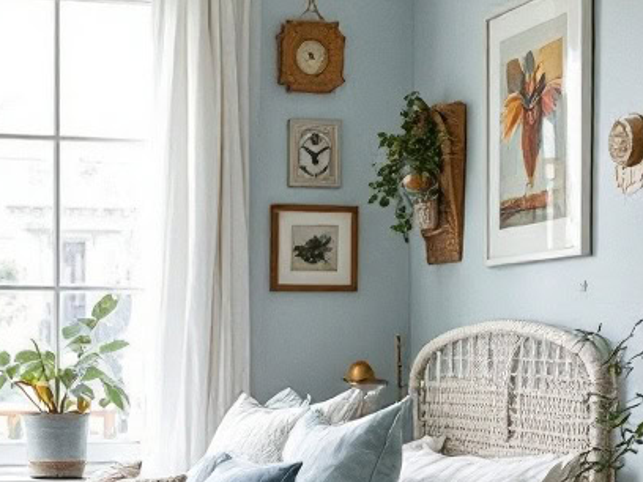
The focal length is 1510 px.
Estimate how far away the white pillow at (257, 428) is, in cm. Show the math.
Opposite edges: (207, 455), (307, 404)
Physical size ≈ 29.0 cm
Apparent size = √((307 - 207)² + (455 - 404)²) = 112 px
Distance from the camera = focal length · physical size / apparent size = 1510 · 29.0 / 112 = 391.0 cm
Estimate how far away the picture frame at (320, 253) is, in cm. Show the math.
Opposite edges: (269, 248), (358, 248)
Physical size ≈ 27.2 cm
Apparent size = 358 - 269 = 89 px
Distance from the camera = focal length · physical size / apparent size = 1510 · 27.2 / 89 = 461.5 cm
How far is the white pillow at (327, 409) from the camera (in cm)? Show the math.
Opposite edges: (264, 406), (362, 405)
Physical size ≈ 24.6 cm
Apparent size = √((362 - 264)² + (406 - 405)²) = 98 px
Distance from the camera = focal length · physical size / apparent size = 1510 · 24.6 / 98 = 379.0 cm
